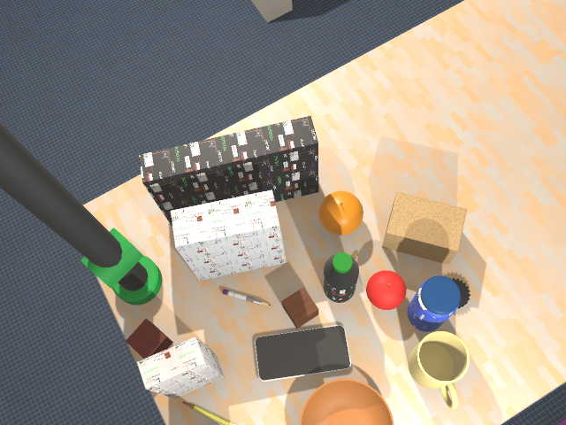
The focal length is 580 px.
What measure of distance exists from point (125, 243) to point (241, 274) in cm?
24.1

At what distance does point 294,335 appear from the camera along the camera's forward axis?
1002mm

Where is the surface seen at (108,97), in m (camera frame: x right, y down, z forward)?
(-0.665, -0.436, 2.198)

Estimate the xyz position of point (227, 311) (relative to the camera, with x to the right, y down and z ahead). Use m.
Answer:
(-0.099, 0.176, 1.033)

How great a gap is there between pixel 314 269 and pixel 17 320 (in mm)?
1282

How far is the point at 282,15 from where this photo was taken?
2293 mm

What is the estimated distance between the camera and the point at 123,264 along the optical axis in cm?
90.1

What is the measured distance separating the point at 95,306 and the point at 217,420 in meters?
1.07

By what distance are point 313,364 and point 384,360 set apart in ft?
0.39

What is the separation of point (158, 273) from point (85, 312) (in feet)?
3.21

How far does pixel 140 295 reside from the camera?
3.335 feet

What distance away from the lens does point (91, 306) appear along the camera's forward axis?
1898 mm

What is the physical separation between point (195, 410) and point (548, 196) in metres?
0.74

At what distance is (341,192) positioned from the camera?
3.396ft

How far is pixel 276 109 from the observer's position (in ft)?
3.88

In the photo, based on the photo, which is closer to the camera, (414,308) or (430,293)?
(430,293)

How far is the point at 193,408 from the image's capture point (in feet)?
3.17

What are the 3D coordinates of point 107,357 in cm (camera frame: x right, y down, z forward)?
(-55.8, 45.9, 183.4)

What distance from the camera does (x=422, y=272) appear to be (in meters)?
1.04
